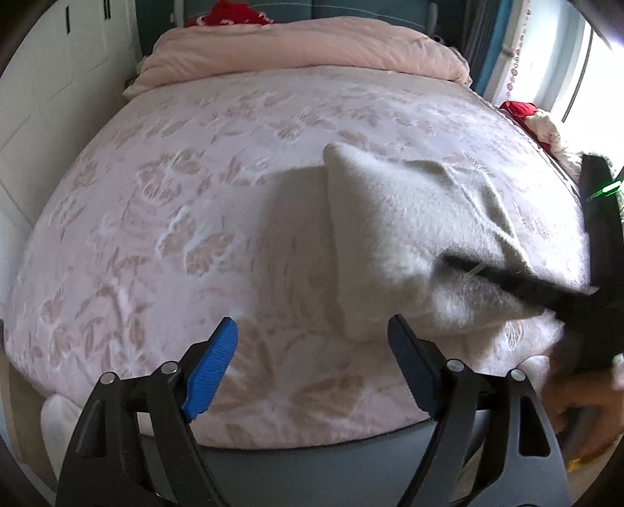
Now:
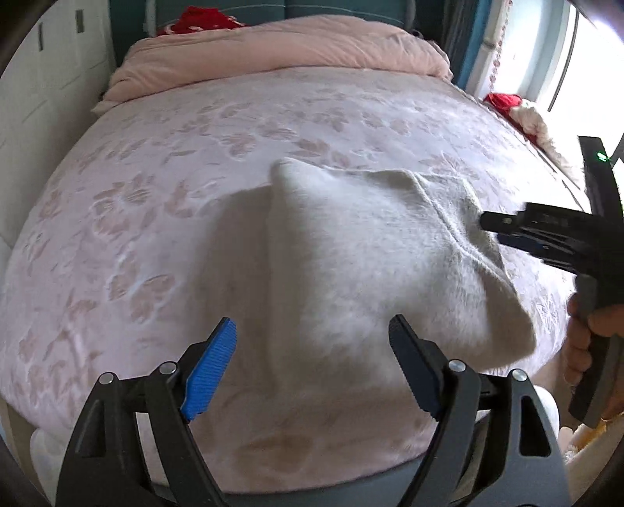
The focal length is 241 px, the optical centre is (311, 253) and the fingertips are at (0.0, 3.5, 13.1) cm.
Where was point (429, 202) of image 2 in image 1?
[457, 186]
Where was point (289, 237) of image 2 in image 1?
[352, 200]
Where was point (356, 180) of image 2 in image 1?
[397, 165]
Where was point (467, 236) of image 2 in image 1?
[488, 214]
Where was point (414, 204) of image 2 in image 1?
[446, 186]
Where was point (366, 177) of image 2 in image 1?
[404, 164]
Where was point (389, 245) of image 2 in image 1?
[431, 212]
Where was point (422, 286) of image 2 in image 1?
[457, 242]
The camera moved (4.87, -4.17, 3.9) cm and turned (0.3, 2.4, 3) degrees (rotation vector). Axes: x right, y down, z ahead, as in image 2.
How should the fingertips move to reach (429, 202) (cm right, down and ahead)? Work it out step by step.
Match in image 1: (457, 186)
Lens distortion: too large to triangulate
Depth: about 22.8 cm
Right of the camera: about 12.5 cm
Down from the camera: about -5.4 cm
From the fingertips = (right, down, depth) - fingertips = (12.5, -5.4, 22.8) - (0.0, 3.5, 13.1) = (12.5, -8.9, 9.7) cm
Between the fingers? no
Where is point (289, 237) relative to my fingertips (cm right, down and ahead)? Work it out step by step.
Match in image 1: (352, 200)
Lens distortion: small
Corrected for the turn = (352, 200) rotated by (-0.3, -2.4, -3) degrees = (339, 200)
Disparity in x = 339 - 289 = 50 px
Pixels from centre = 339 - 311 = 28 px
Depth = (focal length * move right - pixels from centre * move ahead) / disparity = (241 * 4.87 - 28 * 3.9) / 50 = (1173.67 - 109.2) / 50 = 1064.47 / 50 = 21.3 cm
Right of the camera = (x - centre x) * depth / focal length = (289 - 311) * 21.3 / 241 = -1.9 cm
Down from the camera = (y - centre y) * depth / focal length = (237 - 253) * 21.3 / 241 = -1.4 cm
From the fingertips = (right, down, depth) - fingertips = (-1.9, -1.4, 21.3) - (0.0, 3.5, 13.1) = (-1.9, -4.9, 8.2) cm
Between the fingers? no
